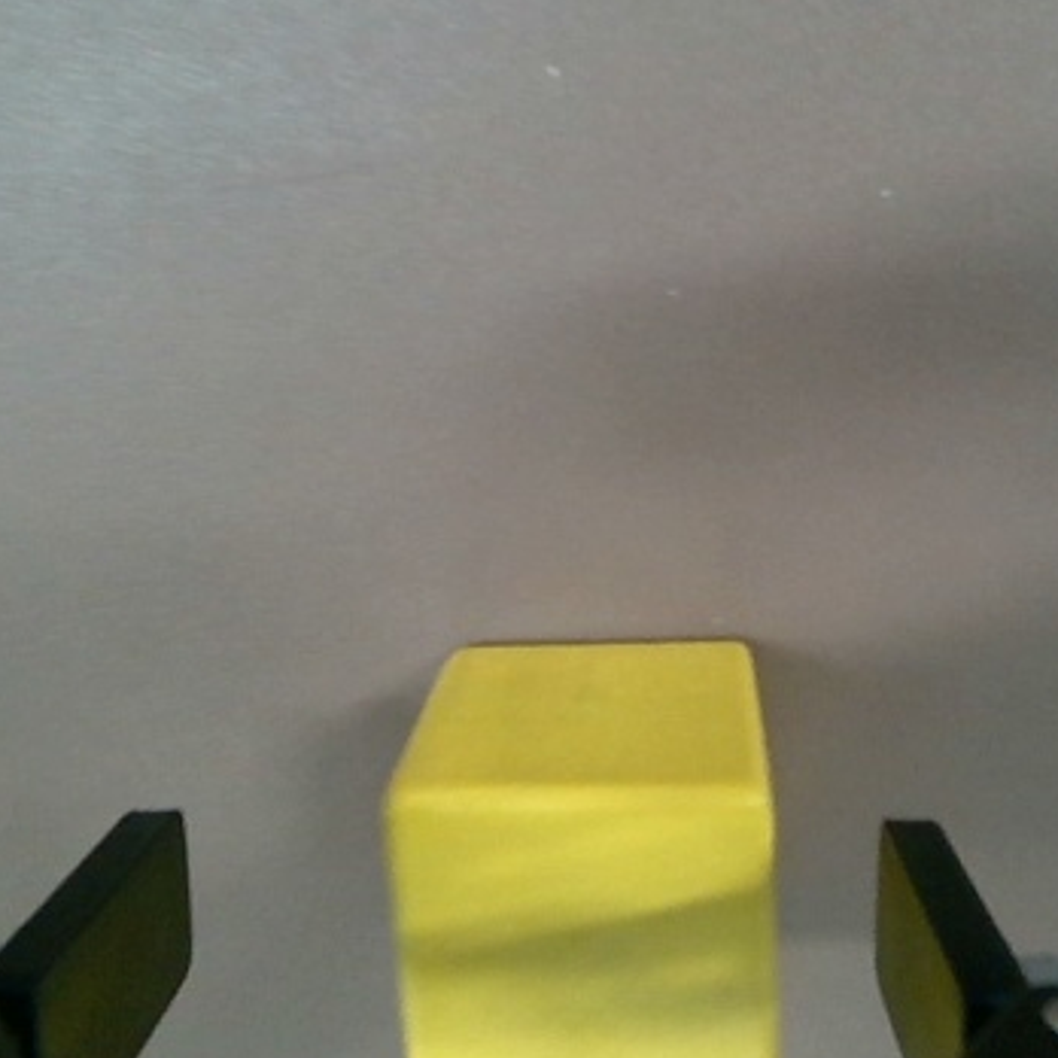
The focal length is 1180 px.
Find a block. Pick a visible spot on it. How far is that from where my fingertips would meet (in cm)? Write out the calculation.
Where the fingertips would meet: pixel (544, 849), depth ≈ 16.4 cm
Block: pixel (588, 907), depth ≈ 14.8 cm
Ahead = object depth - fingertip depth = 14.8 - 16.4 = -1.6 cm
Right of the fingertips ≈ 0.7 cm
Down from the fingertips ≈ 0.2 cm
Total distance = √(ahead² + right² + down²) = √((-1.6)² + 0.7² + 0.2²) = 1.8 cm
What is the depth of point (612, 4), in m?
0.172
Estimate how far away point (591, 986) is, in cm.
15.0
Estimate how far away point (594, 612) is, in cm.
19.3
